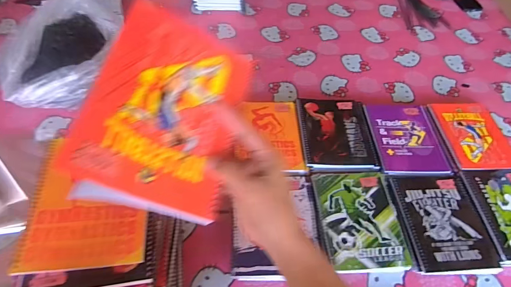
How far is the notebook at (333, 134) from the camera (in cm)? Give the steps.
Edges: (296, 101), (378, 167)
Physical span ≈ 24.5 cm
Span in the image = sqrt((378 - 296)^2 + (167 - 101)^2) = 105 px
Focal length ≈ 340 px
Distance = focal length * physical span / span in the image = 340 * 24.5 / 105 = 79.3 cm
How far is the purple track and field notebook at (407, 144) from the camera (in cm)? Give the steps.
Edges: (364, 106), (452, 172)
Physical span ≈ 25.9 cm
Span in the image = sqrt((452 - 364)^2 + (172 - 106)^2) = 110 px
Distance = focal length * physical span / span in the image = 340 * 25.9 / 110 = 80.1 cm
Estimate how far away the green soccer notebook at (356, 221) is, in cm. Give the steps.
Edges: (311, 175), (412, 265)
Physical span ≈ 26.2 cm
Span in the image = sqrt((412 - 311)^2 + (265 - 175)^2) = 135 px
Distance = focal length * physical span / span in the image = 340 * 26.2 / 135 = 66.0 cm
